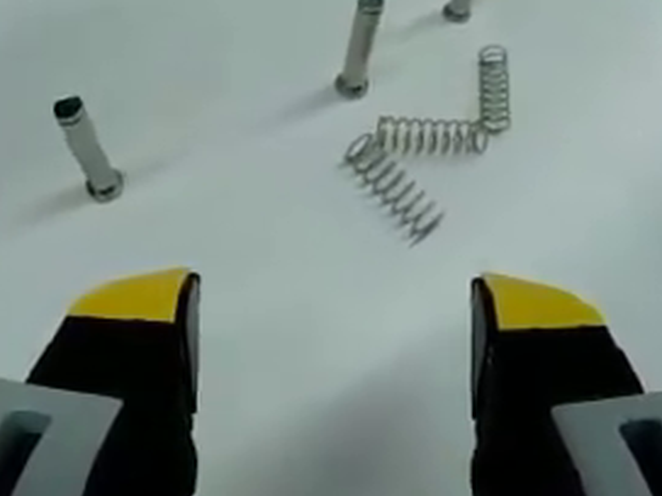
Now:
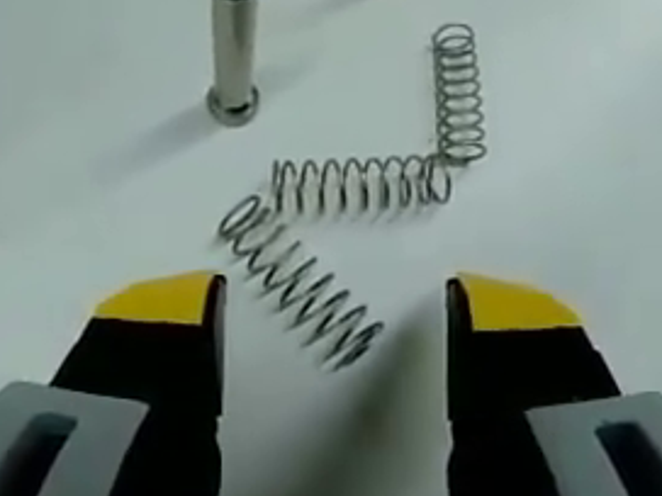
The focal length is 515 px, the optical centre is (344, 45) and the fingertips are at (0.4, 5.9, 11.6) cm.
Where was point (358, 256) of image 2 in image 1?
[431, 176]
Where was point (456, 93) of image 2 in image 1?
[492, 89]
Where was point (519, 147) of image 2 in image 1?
[539, 130]
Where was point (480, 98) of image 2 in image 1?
[508, 94]
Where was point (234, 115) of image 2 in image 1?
[353, 92]
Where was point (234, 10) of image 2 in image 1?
[368, 24]
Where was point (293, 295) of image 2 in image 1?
[390, 194]
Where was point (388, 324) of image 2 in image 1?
[447, 216]
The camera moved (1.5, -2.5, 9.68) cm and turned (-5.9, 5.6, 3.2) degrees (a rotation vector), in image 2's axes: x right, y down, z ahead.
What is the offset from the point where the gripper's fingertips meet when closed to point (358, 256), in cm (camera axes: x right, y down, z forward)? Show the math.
In image 1: (431, 176)
Lens distortion: small
With the camera's turn undone = (431, 176) rotated by (5.9, -5.6, -3.2) degrees = (384, 116)
Disparity in y = 116 - 256 = -140 px
Pixels from centre = 116 - 45 = 71 px
Depth = (focal length · move down - pixels from centre · move ahead) / disparity = (515 · (-2.5) - 71 · 9.68) / (-140) = (-1287.5 - 687.28) / (-140) = -1974.78 / (-140) = 14.1 cm
Right of the camera ≈ 0.4 cm
Down from the camera ≈ 6.2 cm
From the fingertips = (right, down, depth) - fingertips = (0.4, 6.2, 14.1) - (0.4, 5.9, 11.6) = (0.0, 0.3, 2.5) cm
Would the fingertips close on that exact spot? no
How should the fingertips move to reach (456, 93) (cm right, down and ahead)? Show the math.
In image 1: (492, 89)
Lens distortion: small
With the camera's turn undone = (492, 89) rotated by (5.9, -5.6, -3.2) degrees = (439, 29)
Disparity in y = 29 - 93 = -64 px
Pixels from centre = 29 - 45 = -16 px
Depth = (focal length · move down - pixels from centre · move ahead) / disparity = (515 · (-2.5) - (-16) · 9.68) / (-64) = (-1287.5 - (-154.88)) / (-64) = -1132.62 / (-64) = 17.7 cm
Right of the camera = (x - centre x) · depth / focal length = (456 - 344) · 17.7 / 515 = 3.8 cm
Down from the camera = (y - centre y) · depth / focal length = (93 - 45) · 17.7 / 515 = 1.6 cm
From the fingertips = (right, down, depth) - fingertips = (3.8, 1.6, 17.7) - (0.4, 5.9, 11.6) = (3.4, -4.3, 6.1) cm
Would the fingertips close on that exact spot? no
